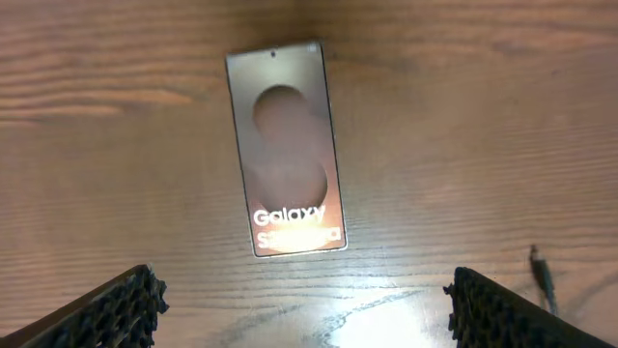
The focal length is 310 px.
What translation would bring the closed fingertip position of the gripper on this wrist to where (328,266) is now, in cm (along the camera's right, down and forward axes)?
(1.6, 4.3, 16.8)

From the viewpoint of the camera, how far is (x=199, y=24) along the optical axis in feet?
0.82

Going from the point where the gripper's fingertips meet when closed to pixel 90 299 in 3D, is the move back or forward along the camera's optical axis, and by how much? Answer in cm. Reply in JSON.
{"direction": "back", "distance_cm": 2.3}

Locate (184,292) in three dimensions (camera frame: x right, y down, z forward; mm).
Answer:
(-109, 101, 268)

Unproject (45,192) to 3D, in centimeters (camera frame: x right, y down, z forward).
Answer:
(-22.6, 1.6, 26.4)

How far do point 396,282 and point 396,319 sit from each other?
0.03 metres

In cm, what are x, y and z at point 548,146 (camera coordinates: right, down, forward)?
(19.2, -2.3, 25.1)

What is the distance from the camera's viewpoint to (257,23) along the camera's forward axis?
0.814 feet

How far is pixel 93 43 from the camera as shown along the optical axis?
252mm

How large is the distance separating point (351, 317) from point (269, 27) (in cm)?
24.9

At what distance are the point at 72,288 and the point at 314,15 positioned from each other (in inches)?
12.14

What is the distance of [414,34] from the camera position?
246 mm

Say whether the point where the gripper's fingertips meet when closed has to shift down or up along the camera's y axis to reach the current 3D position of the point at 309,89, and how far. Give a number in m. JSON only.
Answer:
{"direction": "up", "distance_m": 0.099}

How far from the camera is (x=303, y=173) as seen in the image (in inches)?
9.76

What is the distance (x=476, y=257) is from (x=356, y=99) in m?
0.17

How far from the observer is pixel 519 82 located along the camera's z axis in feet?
0.81

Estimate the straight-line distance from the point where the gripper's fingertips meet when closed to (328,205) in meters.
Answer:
0.15

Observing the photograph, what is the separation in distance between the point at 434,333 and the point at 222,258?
19.1 centimetres

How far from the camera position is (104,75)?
254mm

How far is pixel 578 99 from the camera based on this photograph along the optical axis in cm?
24.7

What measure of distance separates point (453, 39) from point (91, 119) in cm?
30.1

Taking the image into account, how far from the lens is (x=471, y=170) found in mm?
254
